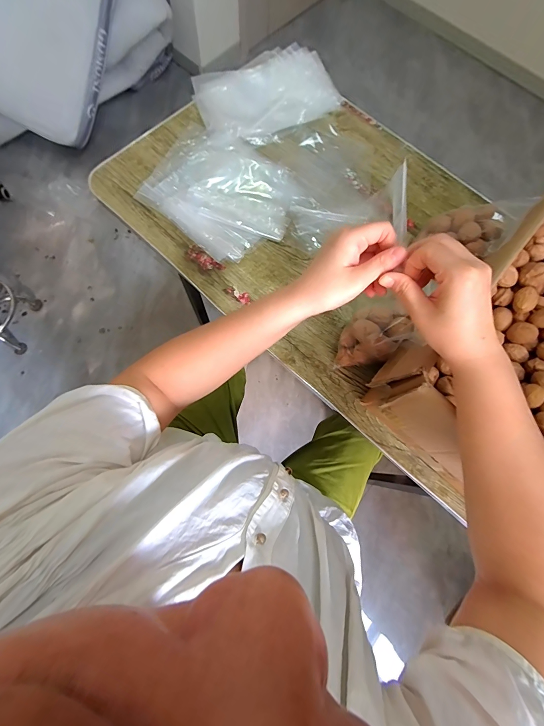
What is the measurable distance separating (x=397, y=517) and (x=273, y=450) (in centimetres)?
50.6

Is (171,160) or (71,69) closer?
(171,160)

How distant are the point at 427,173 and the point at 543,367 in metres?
0.447

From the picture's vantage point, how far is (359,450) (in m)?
0.665

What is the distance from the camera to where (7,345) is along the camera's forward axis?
1291mm

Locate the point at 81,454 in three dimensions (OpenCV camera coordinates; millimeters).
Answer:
(-151, 72, 248)

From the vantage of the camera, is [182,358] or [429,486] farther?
[429,486]

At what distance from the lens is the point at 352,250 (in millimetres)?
305

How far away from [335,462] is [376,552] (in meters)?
0.713

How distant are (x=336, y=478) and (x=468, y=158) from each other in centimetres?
184.1

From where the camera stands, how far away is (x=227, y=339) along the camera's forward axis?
35.1 centimetres

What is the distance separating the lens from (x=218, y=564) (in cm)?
25.1

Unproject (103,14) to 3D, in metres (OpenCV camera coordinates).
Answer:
(-0.624, -1.291, 1.164)

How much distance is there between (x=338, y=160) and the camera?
25.37 inches

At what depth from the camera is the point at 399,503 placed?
3.736ft

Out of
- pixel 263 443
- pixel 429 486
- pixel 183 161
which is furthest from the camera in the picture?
pixel 263 443

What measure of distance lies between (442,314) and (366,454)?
456 millimetres

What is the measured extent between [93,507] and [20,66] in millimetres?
1870

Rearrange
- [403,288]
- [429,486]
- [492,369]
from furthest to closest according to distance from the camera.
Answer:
[429,486] > [403,288] > [492,369]

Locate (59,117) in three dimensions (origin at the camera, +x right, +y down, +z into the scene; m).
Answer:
(-0.957, -1.106, 1.415)

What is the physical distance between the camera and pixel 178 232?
578 millimetres

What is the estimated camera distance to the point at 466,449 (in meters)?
0.295

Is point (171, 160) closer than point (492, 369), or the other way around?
point (492, 369)
